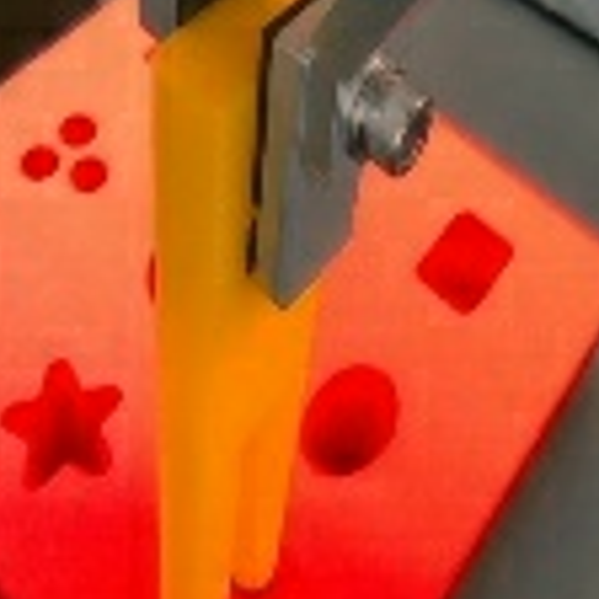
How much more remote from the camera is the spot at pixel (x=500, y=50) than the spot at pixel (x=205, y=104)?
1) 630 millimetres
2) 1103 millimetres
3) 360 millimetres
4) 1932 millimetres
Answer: 3) 360 millimetres
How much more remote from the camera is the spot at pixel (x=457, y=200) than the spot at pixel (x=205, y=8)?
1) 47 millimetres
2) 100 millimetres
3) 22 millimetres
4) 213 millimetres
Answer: 4) 213 millimetres
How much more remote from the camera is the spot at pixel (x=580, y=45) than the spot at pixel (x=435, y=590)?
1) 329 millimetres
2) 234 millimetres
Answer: 2) 234 millimetres
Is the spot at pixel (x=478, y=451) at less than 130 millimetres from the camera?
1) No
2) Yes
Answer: 1) No
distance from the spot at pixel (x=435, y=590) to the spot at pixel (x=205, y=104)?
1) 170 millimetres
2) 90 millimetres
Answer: 1) 170 millimetres
